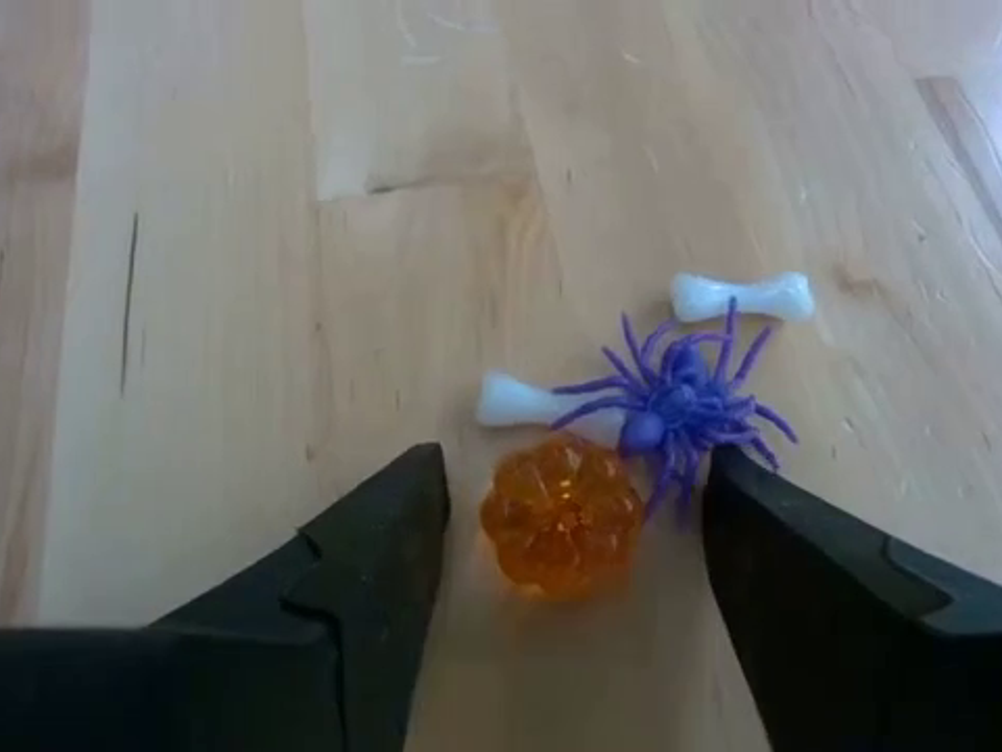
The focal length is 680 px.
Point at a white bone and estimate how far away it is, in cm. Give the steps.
Location: (777, 299)
Edge pixels: (673, 298), (811, 296)
Size in pixels = √((811 - 673)² + (298 - 296)²) = 138 px
Actual size ≈ 2.3 cm
Depth = focal length · actual size / size in pixels = 680 · 2.3 / 138 = 11.3 cm
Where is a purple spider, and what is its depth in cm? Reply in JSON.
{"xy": [687, 416], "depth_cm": 10.1}
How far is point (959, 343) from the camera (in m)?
0.111
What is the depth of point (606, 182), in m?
0.118
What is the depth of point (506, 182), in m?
0.117
